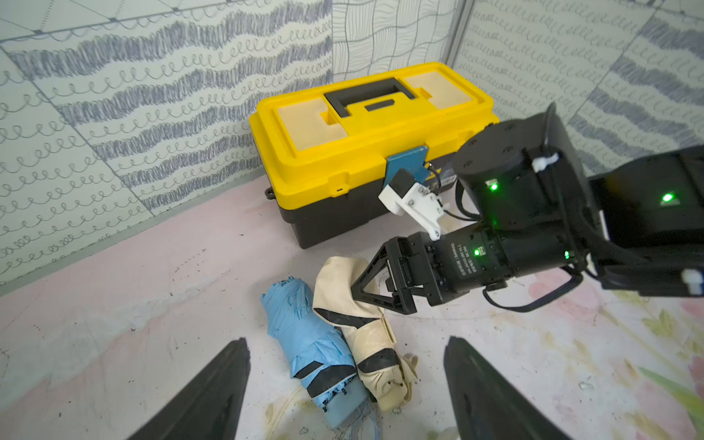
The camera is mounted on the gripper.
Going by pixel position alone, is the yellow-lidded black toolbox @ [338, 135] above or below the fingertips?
above

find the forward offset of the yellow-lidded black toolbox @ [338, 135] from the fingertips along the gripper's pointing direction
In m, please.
0.261 meters

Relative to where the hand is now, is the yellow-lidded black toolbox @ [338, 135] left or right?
left

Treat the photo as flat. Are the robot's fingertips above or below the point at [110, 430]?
above

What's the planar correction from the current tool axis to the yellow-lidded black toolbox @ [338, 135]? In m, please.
left by 0.010 meters, up by 0.030 meters

